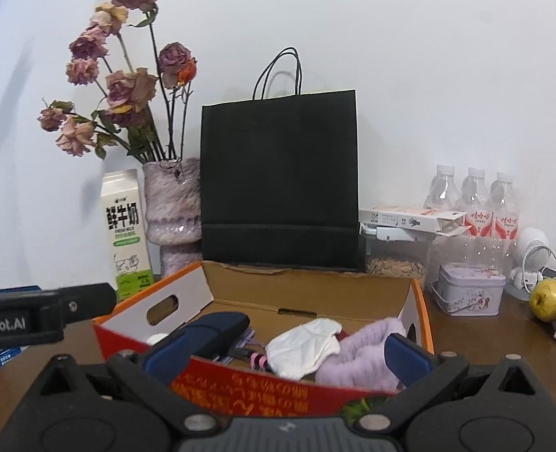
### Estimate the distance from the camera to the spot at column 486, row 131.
about 43.5 cm

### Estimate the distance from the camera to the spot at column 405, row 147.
about 48.6 cm

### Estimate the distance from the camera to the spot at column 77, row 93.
about 64.2 cm

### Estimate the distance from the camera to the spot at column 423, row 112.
about 46.5 cm

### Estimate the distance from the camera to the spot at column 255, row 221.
about 46.1 cm

